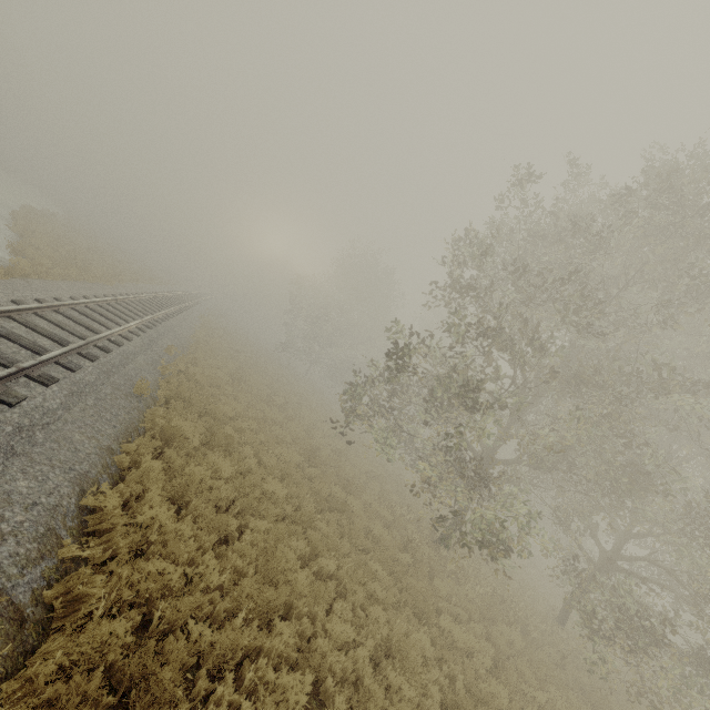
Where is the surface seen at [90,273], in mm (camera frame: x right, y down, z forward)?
(-14173, -4368, 19016)

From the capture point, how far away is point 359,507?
11.8 m

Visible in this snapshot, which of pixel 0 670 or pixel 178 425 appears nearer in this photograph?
pixel 0 670

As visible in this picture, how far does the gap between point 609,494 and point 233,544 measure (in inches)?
492

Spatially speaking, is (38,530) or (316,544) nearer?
(38,530)

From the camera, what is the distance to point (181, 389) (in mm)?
11391

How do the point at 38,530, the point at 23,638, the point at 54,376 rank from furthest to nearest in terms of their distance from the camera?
the point at 54,376
the point at 38,530
the point at 23,638

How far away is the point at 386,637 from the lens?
707cm

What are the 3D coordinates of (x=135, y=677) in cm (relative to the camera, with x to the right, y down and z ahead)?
(-227, 334, 368)

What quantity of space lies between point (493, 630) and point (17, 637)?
36.9ft

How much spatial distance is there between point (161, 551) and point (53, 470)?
6.55 ft

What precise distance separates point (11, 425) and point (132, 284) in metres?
23.6

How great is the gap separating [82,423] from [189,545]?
3.15 metres

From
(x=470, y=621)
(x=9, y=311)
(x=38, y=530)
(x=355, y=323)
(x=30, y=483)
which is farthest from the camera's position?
(x=355, y=323)

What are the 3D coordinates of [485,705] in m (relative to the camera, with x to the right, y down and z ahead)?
(2.57, 6.91, 7.00)

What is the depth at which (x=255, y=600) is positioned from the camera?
5.57 metres

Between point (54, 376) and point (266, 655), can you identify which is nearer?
point (266, 655)

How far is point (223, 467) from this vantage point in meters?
8.53

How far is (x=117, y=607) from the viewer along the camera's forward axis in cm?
416

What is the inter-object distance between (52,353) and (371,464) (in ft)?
52.4

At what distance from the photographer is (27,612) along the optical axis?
3.66 m

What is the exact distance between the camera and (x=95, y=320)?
12.1 meters
